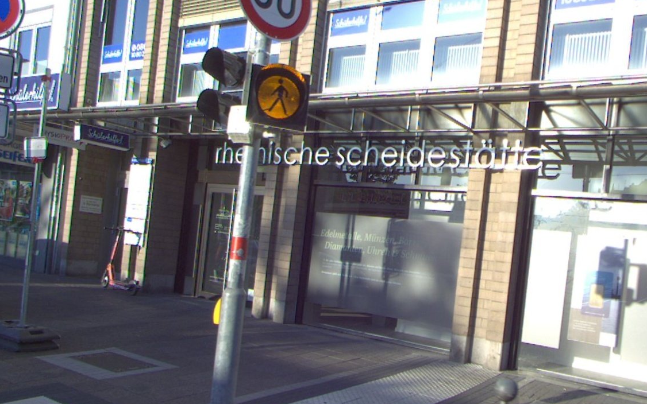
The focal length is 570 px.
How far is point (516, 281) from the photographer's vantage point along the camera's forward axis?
7113 millimetres

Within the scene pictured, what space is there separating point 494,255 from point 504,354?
1.24 m

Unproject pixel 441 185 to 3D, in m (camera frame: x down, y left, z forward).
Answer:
(-0.28, -2.00, 9.49)

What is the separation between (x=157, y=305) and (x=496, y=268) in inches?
243

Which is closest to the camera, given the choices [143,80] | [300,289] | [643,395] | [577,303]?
[643,395]

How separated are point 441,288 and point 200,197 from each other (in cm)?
634

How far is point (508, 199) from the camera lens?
280 inches

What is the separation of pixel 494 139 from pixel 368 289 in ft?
9.72

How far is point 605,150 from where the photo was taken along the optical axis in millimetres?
7859

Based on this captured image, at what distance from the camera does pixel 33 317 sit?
28.1 feet

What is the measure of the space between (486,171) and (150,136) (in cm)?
712

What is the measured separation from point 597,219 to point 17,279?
11265mm

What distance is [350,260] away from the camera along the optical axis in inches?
354

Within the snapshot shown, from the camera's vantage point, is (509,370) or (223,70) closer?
(223,70)

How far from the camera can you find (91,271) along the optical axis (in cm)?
1383

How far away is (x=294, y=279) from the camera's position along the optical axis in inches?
372

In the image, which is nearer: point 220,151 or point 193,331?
point 193,331

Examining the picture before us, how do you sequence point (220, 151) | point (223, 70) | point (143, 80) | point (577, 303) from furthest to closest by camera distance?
1. point (143, 80)
2. point (220, 151)
3. point (577, 303)
4. point (223, 70)

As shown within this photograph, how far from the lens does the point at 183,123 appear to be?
32.1 ft

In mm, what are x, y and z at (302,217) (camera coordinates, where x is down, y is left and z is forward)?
(249, 323, 9510)

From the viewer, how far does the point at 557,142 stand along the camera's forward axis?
8.17 meters

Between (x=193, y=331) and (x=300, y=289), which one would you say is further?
(x=300, y=289)

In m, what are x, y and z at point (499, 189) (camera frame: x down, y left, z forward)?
(-0.17, -2.33, 7.32)
